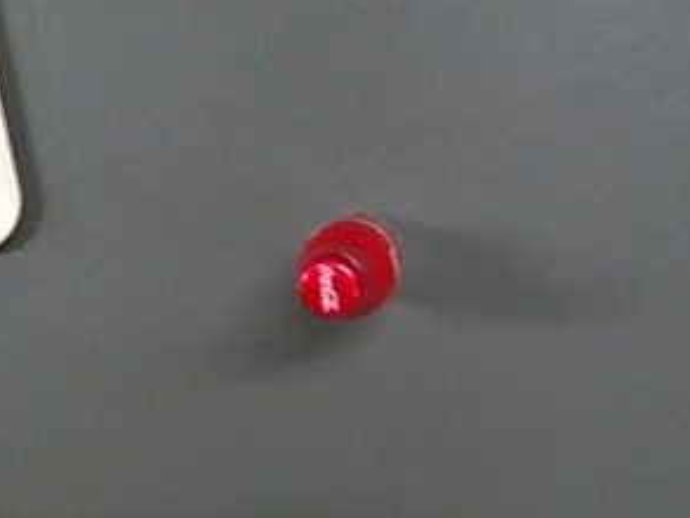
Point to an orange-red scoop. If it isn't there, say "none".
none
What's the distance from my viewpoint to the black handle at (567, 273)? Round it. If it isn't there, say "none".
none
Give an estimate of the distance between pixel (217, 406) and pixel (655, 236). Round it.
0.30 m
